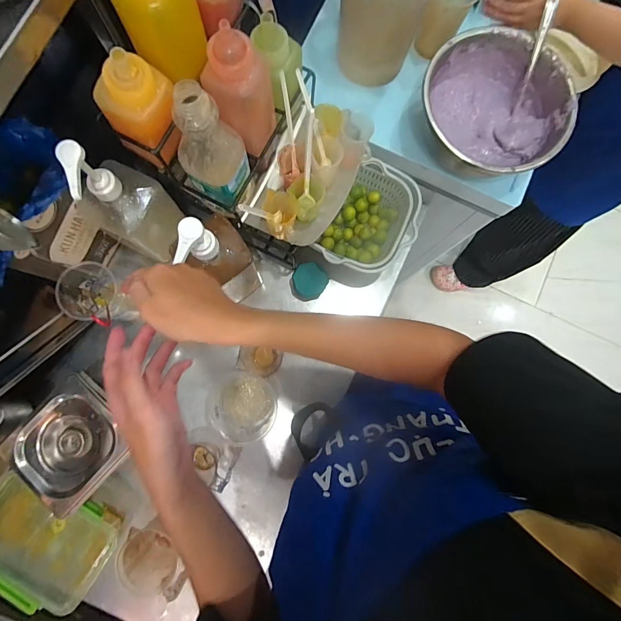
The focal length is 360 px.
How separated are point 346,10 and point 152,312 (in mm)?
606

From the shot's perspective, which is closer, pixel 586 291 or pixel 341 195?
pixel 341 195

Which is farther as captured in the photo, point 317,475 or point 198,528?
point 317,475

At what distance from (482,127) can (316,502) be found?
71.4 cm

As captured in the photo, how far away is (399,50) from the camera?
646 millimetres

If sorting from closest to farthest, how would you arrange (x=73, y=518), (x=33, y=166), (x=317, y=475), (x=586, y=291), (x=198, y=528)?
(x=198, y=528), (x=317, y=475), (x=33, y=166), (x=73, y=518), (x=586, y=291)

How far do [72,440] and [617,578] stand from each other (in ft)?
2.24

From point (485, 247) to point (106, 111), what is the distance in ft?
4.07

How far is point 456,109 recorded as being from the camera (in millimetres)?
690

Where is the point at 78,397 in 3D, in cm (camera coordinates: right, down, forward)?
(-36.3, 13.6, 56.1)

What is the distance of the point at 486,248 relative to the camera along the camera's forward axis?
130.8 cm

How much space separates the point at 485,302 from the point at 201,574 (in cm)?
142.3

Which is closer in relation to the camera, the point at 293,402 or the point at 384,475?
the point at 384,475

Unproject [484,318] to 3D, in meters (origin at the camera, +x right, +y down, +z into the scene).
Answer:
(0.721, 0.035, 1.485)

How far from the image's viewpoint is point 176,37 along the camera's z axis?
42.8 cm

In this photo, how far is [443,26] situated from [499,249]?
0.80m

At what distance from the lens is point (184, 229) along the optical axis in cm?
44.9

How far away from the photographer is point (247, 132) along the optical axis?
20.52 inches

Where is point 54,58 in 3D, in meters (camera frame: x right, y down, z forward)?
(-0.509, -0.500, 0.711)

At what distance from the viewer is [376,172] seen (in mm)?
678

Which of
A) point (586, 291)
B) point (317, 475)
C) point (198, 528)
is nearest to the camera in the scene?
point (198, 528)

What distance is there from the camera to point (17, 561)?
0.65 metres

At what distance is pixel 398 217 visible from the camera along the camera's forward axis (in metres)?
0.69
